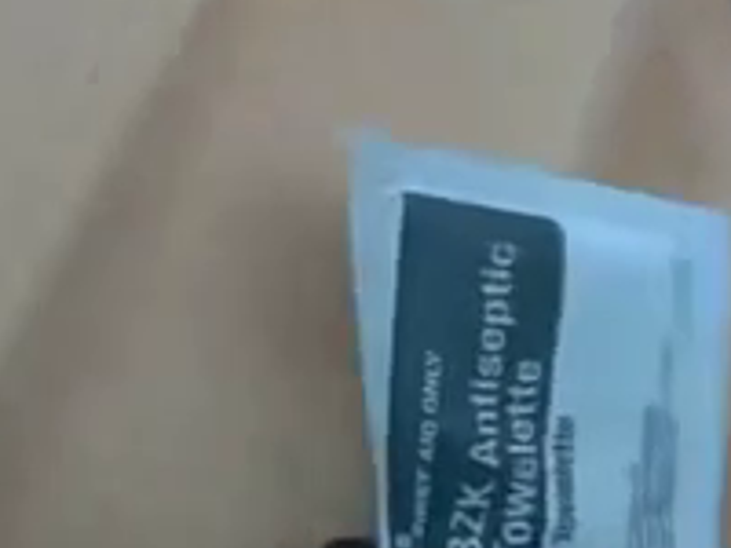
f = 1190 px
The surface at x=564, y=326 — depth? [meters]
roughly 0.126m

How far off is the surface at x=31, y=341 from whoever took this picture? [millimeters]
roughly 92mm

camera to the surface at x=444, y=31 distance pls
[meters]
roughly 0.127m

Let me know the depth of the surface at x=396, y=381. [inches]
roughly 4.4in

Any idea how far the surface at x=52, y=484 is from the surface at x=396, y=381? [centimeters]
roughly 3.4cm

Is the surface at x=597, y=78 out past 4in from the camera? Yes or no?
yes

